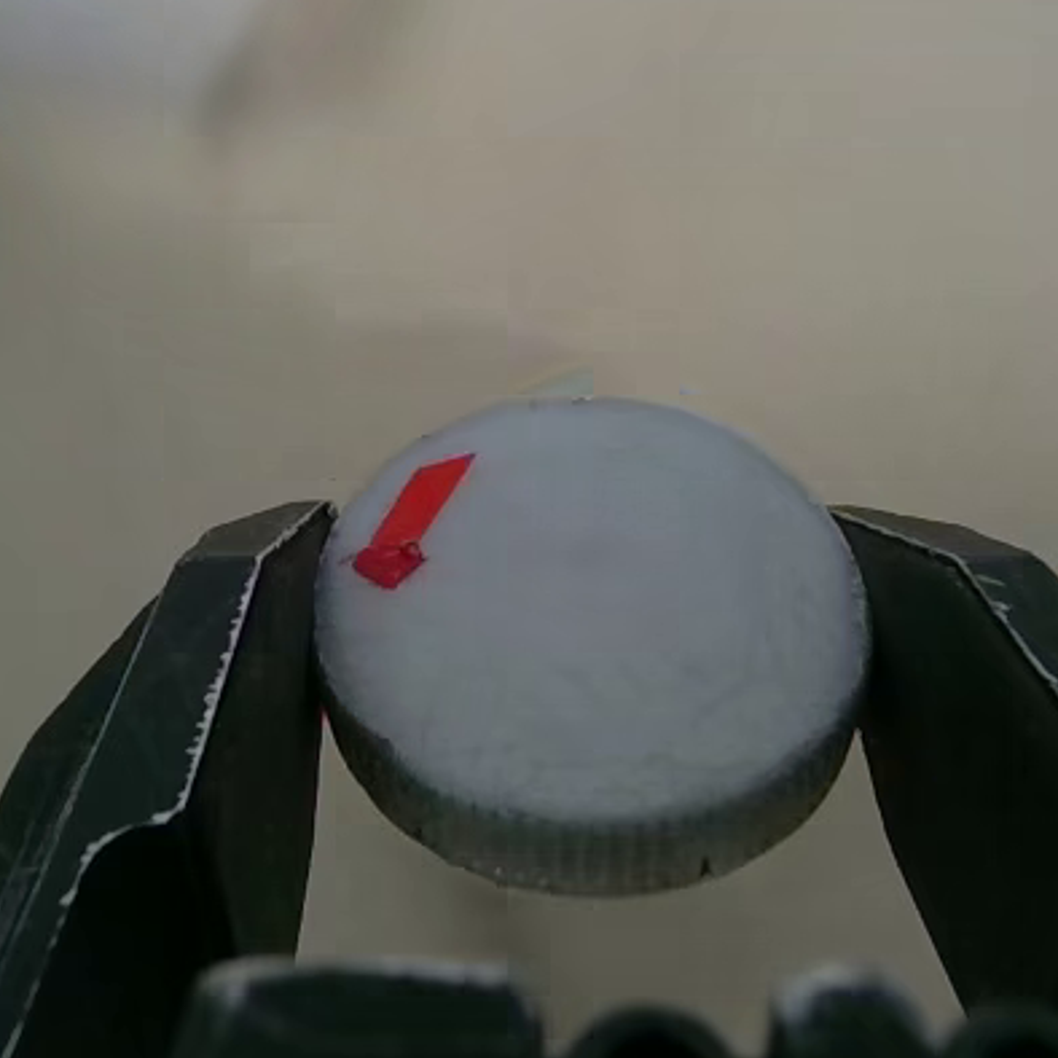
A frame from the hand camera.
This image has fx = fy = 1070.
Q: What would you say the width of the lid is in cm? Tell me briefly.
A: Something like 4.4 cm.
